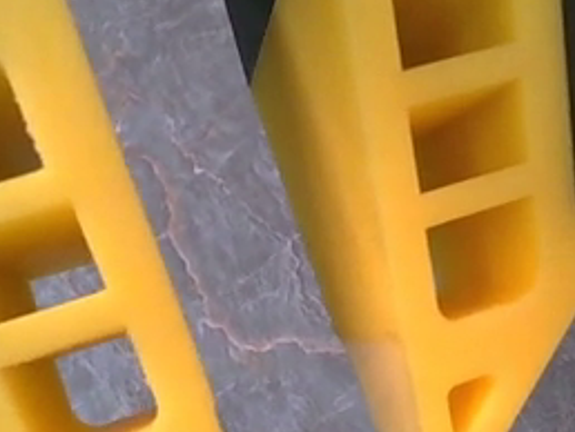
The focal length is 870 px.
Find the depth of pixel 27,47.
68 millimetres.

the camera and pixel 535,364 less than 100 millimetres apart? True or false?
True.

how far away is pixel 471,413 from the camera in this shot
85 millimetres.

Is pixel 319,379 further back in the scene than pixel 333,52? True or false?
True.

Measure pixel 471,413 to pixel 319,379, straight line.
210 millimetres.

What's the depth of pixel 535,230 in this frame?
82 millimetres.

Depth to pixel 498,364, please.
84 millimetres.

